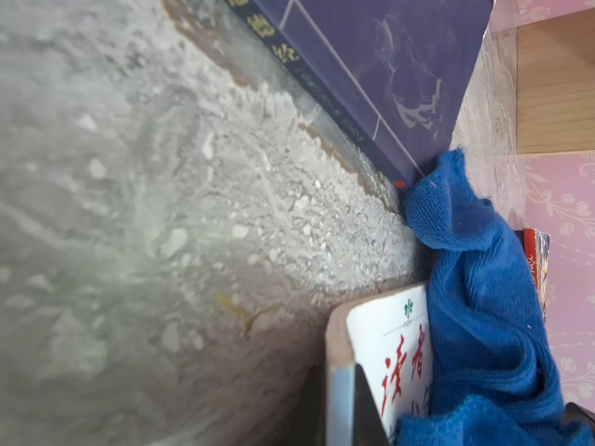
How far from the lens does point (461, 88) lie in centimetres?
16.5

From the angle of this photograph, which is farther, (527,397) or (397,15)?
(527,397)

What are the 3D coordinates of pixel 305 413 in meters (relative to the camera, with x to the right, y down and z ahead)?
(0.002, 0.038, 0.078)

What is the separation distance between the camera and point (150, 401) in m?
0.068

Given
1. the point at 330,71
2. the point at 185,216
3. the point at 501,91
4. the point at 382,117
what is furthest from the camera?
the point at 501,91

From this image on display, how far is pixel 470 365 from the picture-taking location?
0.158 m

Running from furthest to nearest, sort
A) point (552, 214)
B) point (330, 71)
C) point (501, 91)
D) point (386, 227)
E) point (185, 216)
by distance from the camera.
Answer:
1. point (552, 214)
2. point (501, 91)
3. point (386, 227)
4. point (330, 71)
5. point (185, 216)

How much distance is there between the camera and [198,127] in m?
0.071

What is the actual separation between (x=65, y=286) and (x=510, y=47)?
1.791 ft

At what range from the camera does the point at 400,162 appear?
12.9 cm

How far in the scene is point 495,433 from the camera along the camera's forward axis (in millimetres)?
138

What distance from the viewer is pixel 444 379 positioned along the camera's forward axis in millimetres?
162

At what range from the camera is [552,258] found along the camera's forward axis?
1.993 ft

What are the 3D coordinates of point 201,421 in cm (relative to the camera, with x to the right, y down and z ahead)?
(-1.9, 3.8, 7.6)

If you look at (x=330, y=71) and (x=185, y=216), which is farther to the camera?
(x=330, y=71)

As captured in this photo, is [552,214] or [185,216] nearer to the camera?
[185,216]

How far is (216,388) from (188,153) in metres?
0.047

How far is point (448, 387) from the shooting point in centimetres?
15.8

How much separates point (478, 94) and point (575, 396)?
0.619 meters

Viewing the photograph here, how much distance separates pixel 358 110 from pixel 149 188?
0.066 metres

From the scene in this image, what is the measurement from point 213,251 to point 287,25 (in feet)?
0.171

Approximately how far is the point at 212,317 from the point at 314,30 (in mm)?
70

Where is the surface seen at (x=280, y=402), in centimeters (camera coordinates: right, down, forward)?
(-0.4, 4.3, 9.4)
